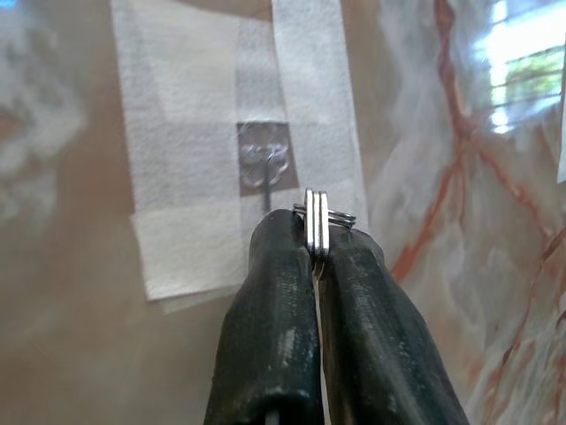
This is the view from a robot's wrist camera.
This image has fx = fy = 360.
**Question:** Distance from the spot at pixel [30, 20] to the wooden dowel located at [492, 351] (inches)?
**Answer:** not found

**Question:** Measure how far the marble panel located at [71, 336] and the spot at pixel [355, 135] are from each other. Report lengths in inches.
**Answer:** 4.9 inches

